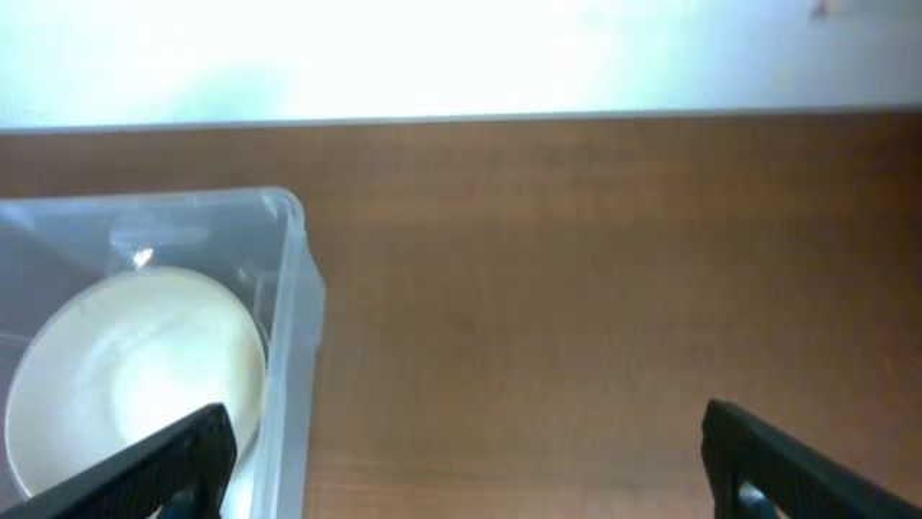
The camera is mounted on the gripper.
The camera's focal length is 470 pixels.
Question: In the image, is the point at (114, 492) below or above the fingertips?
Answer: Below

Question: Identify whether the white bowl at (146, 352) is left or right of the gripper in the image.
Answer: Left

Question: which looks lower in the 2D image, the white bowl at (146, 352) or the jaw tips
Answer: The jaw tips

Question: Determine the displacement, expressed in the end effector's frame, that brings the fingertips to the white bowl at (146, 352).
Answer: 28.7 cm to the left / 18.5 cm down / 27.7 cm forward

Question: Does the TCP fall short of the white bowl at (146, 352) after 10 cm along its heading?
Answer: Yes

